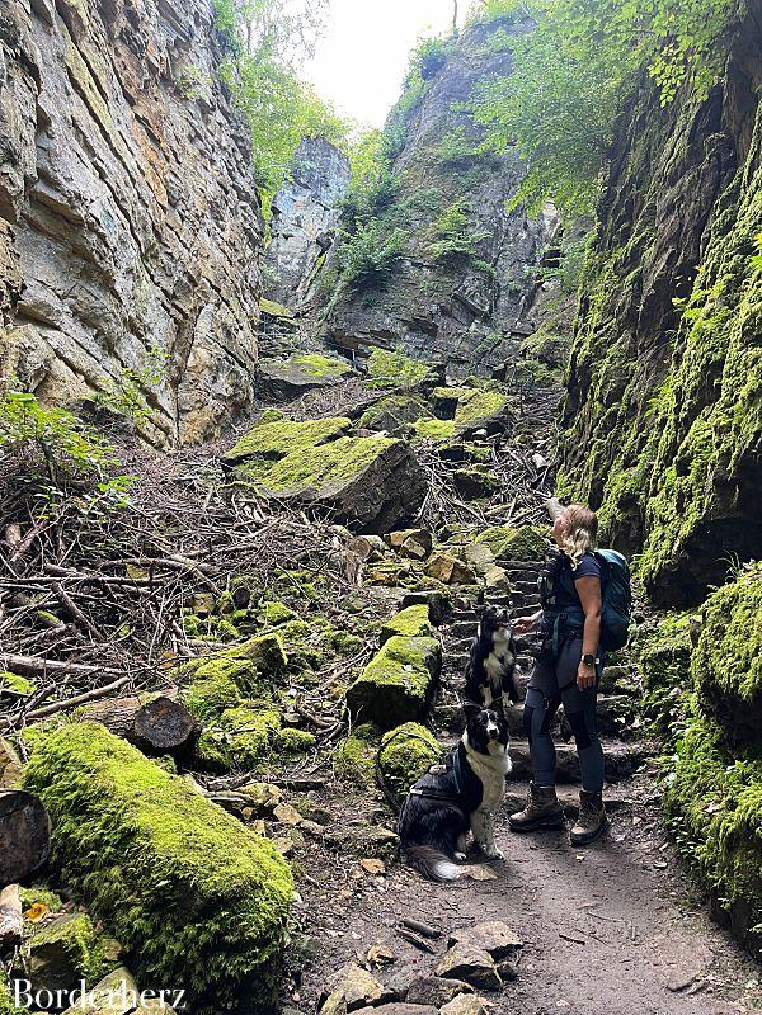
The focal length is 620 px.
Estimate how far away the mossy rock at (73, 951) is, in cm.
206.8
